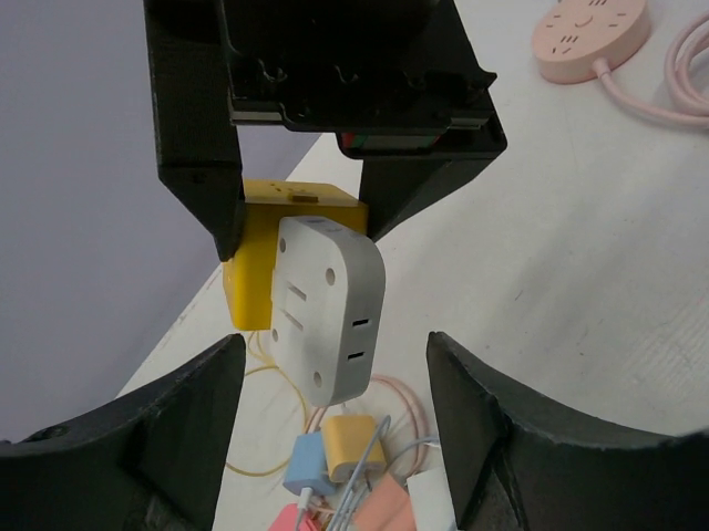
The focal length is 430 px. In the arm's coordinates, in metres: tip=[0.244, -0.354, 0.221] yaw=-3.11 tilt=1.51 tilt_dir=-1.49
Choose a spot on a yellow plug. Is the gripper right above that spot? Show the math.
Yellow plug: at (348, 434)
Where the gripper would land: (337, 340)
Offset right in the picture ≈ -0.124 m (measured in the arm's xy plane; from this camera angle, the point appears right of the landing spot)
Offset up in the picture ≈ 0.029 m (measured in the arm's xy plane; from this camera angle, the point appears below the landing spot)
Picture right, in the arm's axes = (cos(yaw), sin(yaw)) = (cos(-3.11), sin(-3.11)) = (-1.000, -0.032)
Picture up, in the arm's axes = (-sin(yaw), cos(yaw)) = (0.032, -1.000)
Move = offset right × picture right + offset up × picture up = -0.124 × (-1.000, -0.032) + 0.029 × (0.032, -1.000) = (0.125, -0.025) m
Target = tip + move = (0.244, -0.354) + (0.125, -0.025) = (0.369, -0.379) m
Length of the move = √(0.125² + (-0.025)²) = 0.127 m
Lined up (within 0.02 m)? 0.127 ≥ 0.02, so no
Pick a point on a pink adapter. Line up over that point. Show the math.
Pink adapter: at (584, 39)
Where the gripper would land: (337, 340)
Offset right in the picture ≈ 0.146 m
Offset up in the picture ≈ 0.336 m
Picture right, in the arm's axes = (cos(yaw), sin(yaw)) = (cos(-3.11), sin(-3.11)) = (-1.000, -0.032)
Picture up, in the arm's axes = (-sin(yaw), cos(yaw)) = (0.032, -1.000)
Move = offset right × picture right + offset up × picture up = 0.146 × (-1.000, -0.032) + 0.336 × (0.032, -1.000) = (-0.135, -0.341) m
Target = tip + move = (0.244, -0.354) + (-0.135, -0.341) = (0.109, -0.695) m
Length of the move = √((-0.135)² + (-0.341)²) = 0.367 m
Lined up before the move (within 0.02 m)? 0.367 ≥ 0.02, so no
